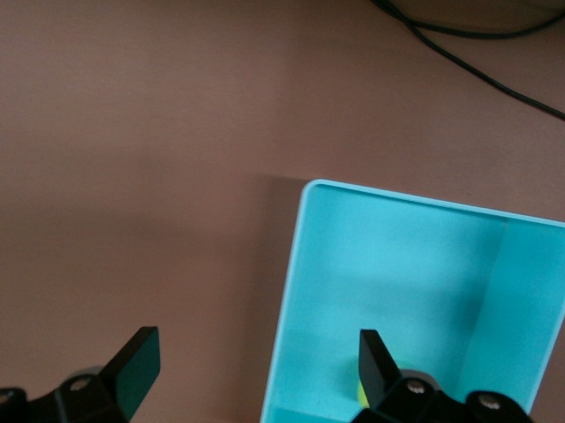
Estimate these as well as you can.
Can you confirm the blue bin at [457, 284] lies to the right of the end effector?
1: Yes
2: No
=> 1
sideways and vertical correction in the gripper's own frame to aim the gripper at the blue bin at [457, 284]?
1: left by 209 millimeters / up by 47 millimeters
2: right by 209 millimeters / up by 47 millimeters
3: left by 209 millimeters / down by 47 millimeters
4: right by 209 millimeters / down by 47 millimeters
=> 4
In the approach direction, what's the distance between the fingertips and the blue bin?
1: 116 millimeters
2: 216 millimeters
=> 2
